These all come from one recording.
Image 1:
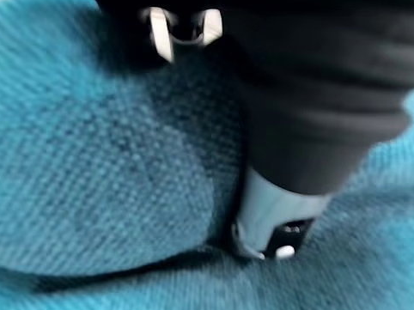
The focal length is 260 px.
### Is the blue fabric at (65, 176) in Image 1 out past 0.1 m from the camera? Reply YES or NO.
NO

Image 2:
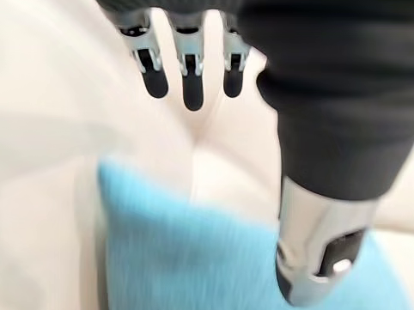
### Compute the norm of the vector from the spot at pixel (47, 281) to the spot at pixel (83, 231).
approx. 0.03 m

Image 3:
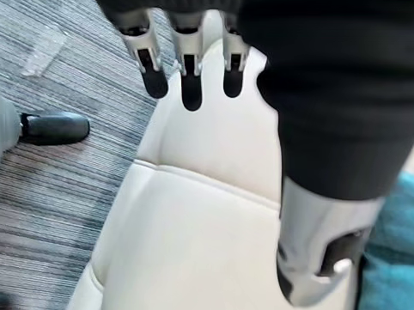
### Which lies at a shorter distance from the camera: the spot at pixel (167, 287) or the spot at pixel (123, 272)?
the spot at pixel (167, 287)

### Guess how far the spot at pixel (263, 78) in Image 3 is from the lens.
approx. 0.06 m

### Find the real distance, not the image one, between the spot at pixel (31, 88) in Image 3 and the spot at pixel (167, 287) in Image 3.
approx. 0.48 m

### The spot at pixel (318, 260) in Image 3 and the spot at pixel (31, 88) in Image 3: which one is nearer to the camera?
the spot at pixel (318, 260) in Image 3

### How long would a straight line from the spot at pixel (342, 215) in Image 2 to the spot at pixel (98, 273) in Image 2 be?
approx. 0.17 m

